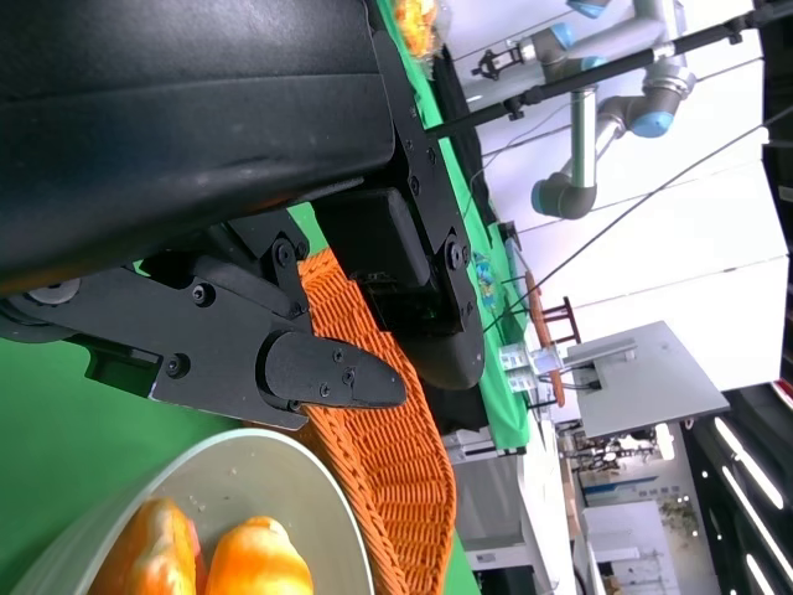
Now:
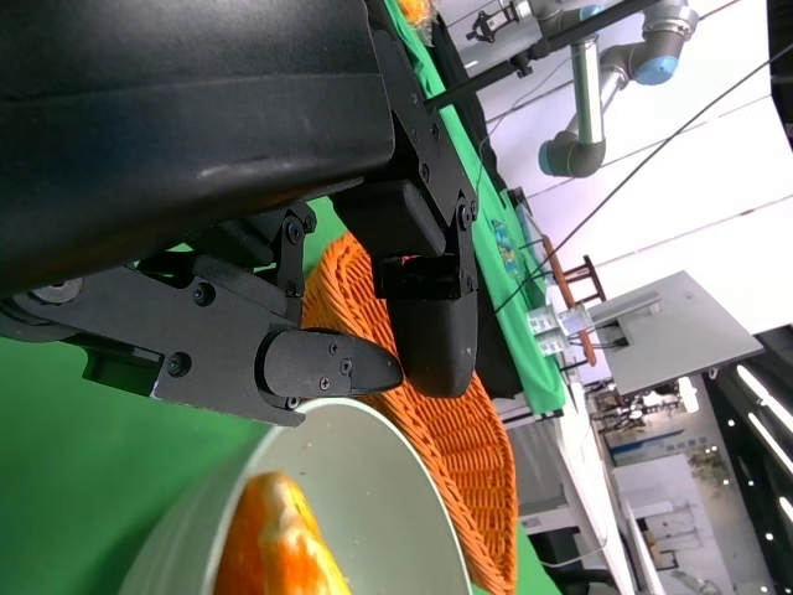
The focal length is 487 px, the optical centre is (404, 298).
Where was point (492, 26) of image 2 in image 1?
[497, 65]
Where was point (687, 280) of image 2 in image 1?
[664, 330]
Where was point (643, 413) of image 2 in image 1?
[617, 456]
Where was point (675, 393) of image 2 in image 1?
[651, 439]
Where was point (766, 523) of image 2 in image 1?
[731, 579]
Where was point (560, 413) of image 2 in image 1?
[523, 451]
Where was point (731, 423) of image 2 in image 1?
[705, 474]
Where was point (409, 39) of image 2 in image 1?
[410, 71]
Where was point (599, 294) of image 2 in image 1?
[574, 336]
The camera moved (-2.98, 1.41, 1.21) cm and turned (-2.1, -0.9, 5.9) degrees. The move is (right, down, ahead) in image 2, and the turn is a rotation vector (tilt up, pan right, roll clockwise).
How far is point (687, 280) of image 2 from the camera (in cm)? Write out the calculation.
Match in image 1: (664, 330)
Lens distortion: small
Without the rotation = (664, 330) rotated by (2.1, 0.9, -5.9) degrees = (675, 285)
Disparity in x = 675 − 687 = -12 px
Pixels from centre = 675 − 404 = 271 px
Depth = (focal length × move right − pixels from centre × move ahead) / disparity = (487 × (-2.98) − 271 × 1.21) / (-12) = (-1451.26 − 327.91) / (-12) = -1779.17 / (-12) = 148.3 cm
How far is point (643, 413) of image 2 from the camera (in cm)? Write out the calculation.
Match in image 1: (617, 456)
Lens distortion: small
Without the rotation = (617, 456) rotated by (2.1, 0.9, -5.9) degrees = (638, 415)
Disparity in x = 638 − 643 = -5 px, too small to triangulate
Depth by eye ≈ 500.0 cm
